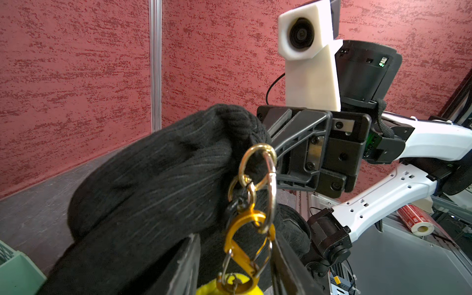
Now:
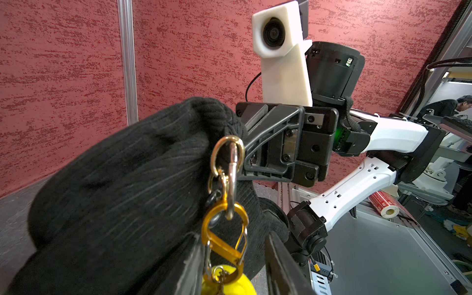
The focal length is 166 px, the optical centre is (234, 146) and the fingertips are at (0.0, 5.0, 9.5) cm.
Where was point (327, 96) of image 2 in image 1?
[356, 99]
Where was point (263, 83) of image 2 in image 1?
[286, 84]
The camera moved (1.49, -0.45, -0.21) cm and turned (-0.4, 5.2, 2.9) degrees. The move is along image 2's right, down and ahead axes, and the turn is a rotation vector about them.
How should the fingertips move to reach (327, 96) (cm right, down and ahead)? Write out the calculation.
Same point in image 1: (356, 99)
Lens distortion: small, but non-square pixels can throw off triangulation
Depth by eye ≈ 20.7 cm
Right of the camera ≈ 11.6 cm
Down from the camera ≈ -5.8 cm
Offset = (right, down, depth) - fingertips = (11.6, -5.8, 20.7) - (0.0, 5.0, 9.5) = (11.6, -10.8, 11.2) cm
Between the fingers? no
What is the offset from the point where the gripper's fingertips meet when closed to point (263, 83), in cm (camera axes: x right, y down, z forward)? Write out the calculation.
Same point in image 1: (286, 84)
Lens distortion: small
Without the rotation = (286, 84) rotated by (0.4, -5.2, -2.9) degrees = (267, 82)
Shift in x = 267 - 263 = 4 px, too small to triangulate
Depth by eye ≈ 16.9 cm
Right of the camera ≈ 3.0 cm
Down from the camera ≈ -6.0 cm
Offset = (right, down, depth) - fingertips = (3.0, -6.0, 16.9) - (0.0, 5.0, 9.5) = (3.0, -11.0, 7.4) cm
Between the fingers? no
